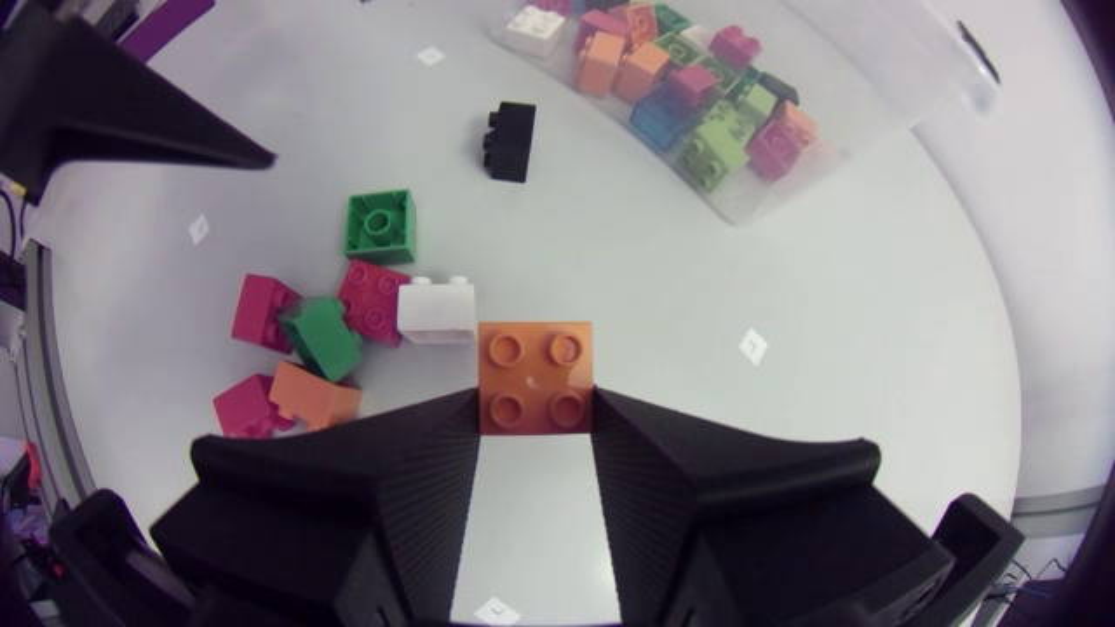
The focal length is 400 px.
how wide is the orange brick located at (537, 375), more than 60 millimetres? Answer in JSON. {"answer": false}
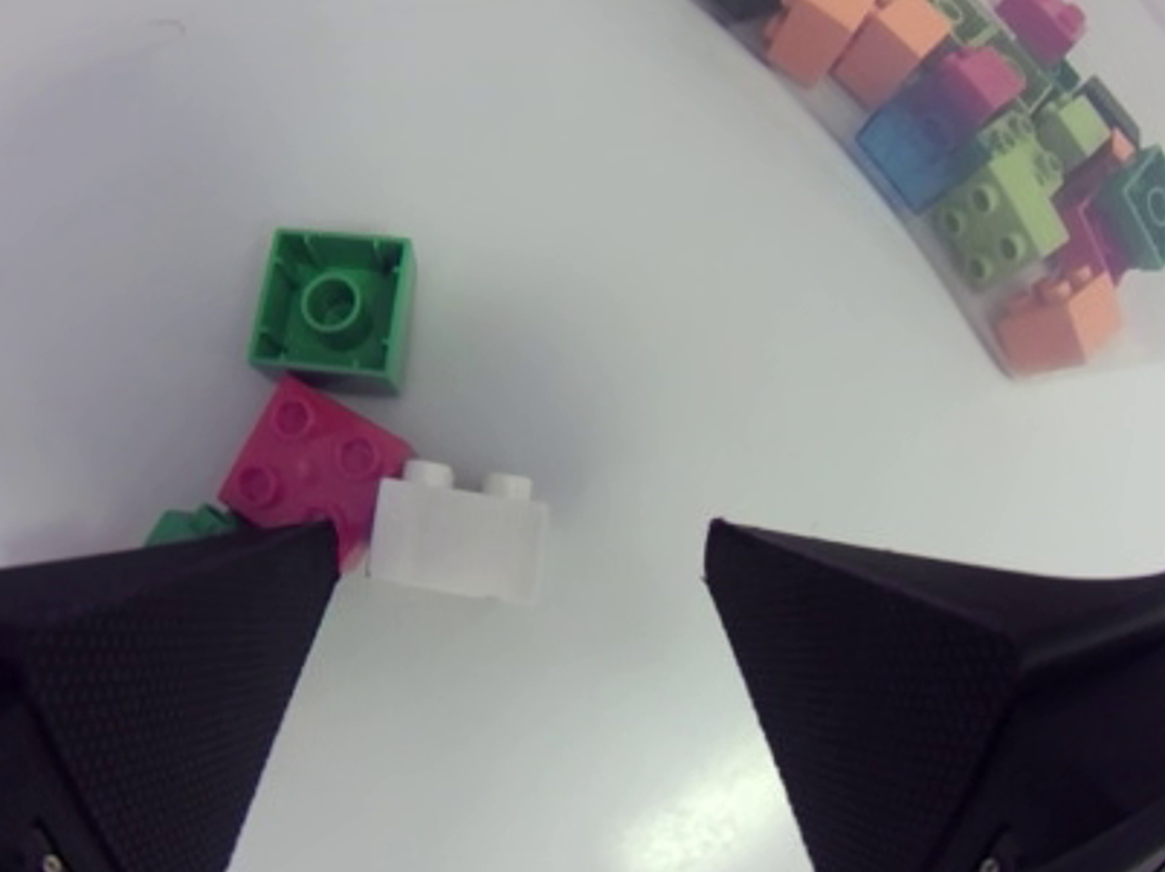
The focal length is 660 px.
how wide is the white brick located at (456, 531), more than 40 millimetres? Answer in JSON. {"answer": false}
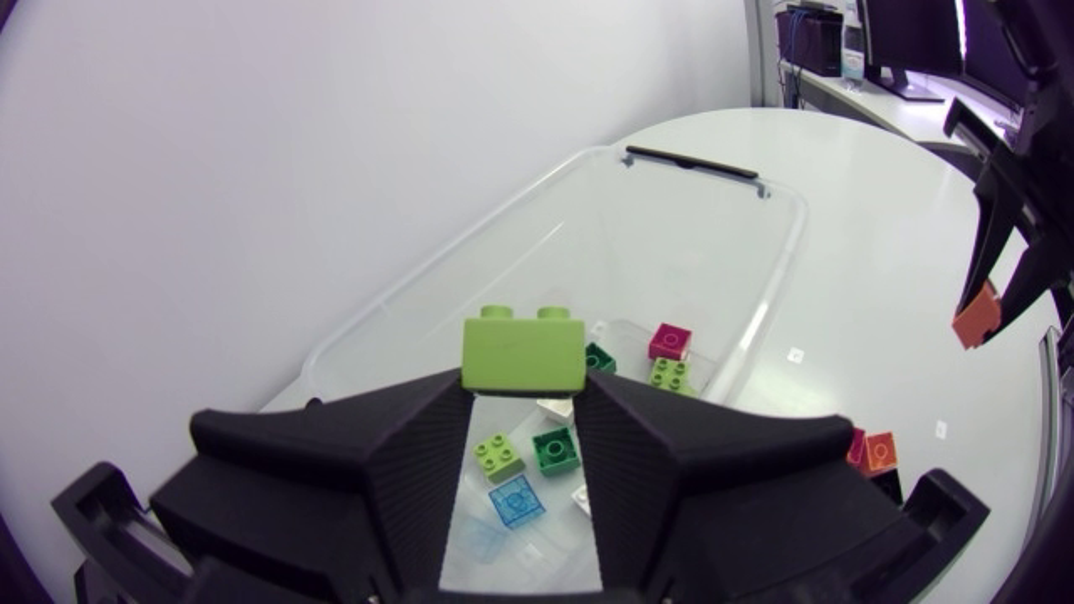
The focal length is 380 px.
how wide is the lime-green brick located at (524, 351), more than 35 millimetres? Answer in JSON. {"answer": false}
